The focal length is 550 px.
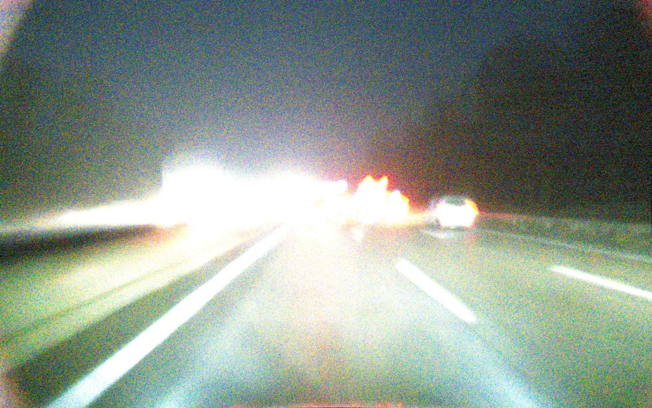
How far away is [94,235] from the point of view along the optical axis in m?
12.6

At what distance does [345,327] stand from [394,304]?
1.71 metres

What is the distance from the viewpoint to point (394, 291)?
9.53m

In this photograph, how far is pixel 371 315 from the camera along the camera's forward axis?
7.75 meters

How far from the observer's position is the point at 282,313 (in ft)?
25.2

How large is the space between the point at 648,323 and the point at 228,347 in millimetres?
5555

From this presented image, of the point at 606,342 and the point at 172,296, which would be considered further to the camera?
the point at 172,296

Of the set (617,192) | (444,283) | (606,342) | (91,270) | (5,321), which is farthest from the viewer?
(617,192)

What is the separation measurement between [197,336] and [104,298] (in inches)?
63.2

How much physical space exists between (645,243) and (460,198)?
9.71 m

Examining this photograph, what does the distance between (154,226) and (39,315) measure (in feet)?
39.1

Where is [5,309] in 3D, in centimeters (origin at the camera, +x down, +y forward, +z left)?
(95, 499, 297)

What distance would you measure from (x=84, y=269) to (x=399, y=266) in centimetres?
835

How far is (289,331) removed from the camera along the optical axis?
22.0ft

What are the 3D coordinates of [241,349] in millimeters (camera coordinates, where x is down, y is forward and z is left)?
(1513, 5847, 952)

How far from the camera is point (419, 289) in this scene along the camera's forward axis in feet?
32.8

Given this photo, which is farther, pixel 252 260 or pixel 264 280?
pixel 252 260

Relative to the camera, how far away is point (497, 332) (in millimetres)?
6790

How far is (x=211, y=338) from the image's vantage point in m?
6.32

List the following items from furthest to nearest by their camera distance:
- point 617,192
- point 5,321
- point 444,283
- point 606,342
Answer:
point 617,192 → point 444,283 → point 606,342 → point 5,321

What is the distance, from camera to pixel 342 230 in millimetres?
29117

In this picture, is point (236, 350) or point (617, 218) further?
point (617, 218)

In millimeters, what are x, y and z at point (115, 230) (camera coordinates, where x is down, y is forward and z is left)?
(716, 13805, 5421)
